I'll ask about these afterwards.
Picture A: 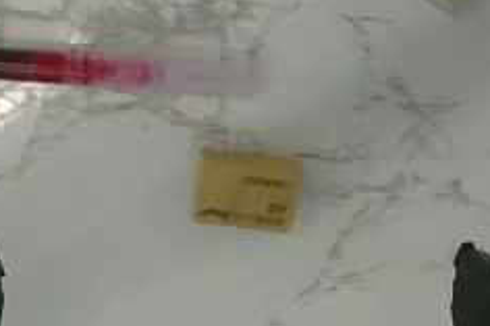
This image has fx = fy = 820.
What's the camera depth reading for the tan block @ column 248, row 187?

10.0in

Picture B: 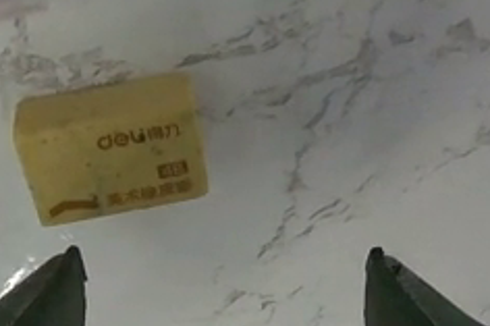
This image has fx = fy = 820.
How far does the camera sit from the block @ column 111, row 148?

5.7in

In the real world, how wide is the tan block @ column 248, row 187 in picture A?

1.3in

